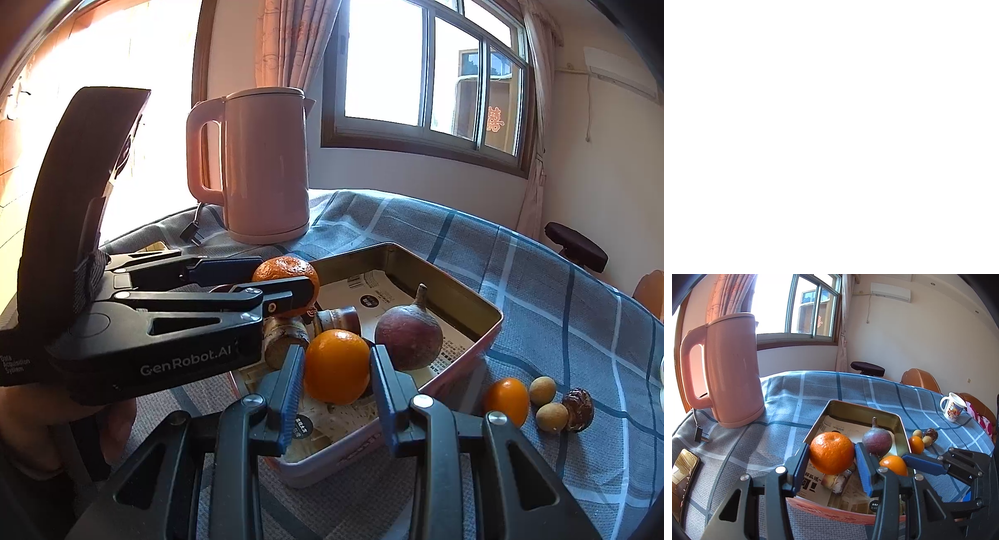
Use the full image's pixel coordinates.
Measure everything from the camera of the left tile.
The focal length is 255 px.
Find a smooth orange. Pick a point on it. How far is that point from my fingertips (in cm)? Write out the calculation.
Where the fingertips would meet: at (337, 356), depth ≈ 12.9 cm
Smooth orange: at (337, 367), depth ≈ 11.4 cm
Ahead = object depth - fingertip depth = 11.4 - 12.9 = -1.5 cm
Right of the fingertips ≈ 0.0 cm
Down from the fingertips ≈ 0.1 cm
Total distance = √(ahead² + right² + down²) = √((-1.5)² + 0.0² + 0.1²) = 1.5 cm
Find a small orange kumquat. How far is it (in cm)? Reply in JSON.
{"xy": [507, 399], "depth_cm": 13.1}
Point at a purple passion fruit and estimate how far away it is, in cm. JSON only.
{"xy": [409, 340], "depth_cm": 16.0}
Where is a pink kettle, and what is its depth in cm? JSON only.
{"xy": [266, 166], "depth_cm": 31.7}
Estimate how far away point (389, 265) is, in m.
0.28
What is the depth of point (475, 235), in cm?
31.7
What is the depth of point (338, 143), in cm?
101.1
